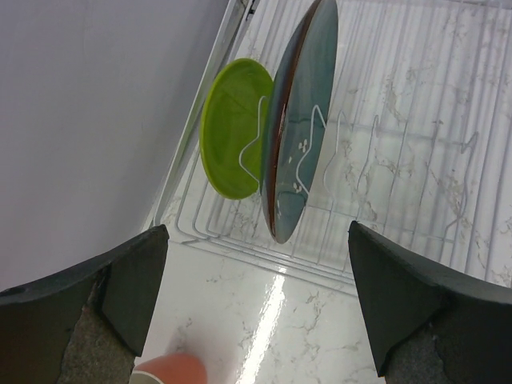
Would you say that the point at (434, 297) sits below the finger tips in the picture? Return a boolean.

True.

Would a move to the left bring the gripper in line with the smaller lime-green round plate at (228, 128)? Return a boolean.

True

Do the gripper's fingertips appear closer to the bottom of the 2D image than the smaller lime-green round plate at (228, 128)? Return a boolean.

True.

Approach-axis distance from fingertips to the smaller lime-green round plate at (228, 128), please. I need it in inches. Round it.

7 in.

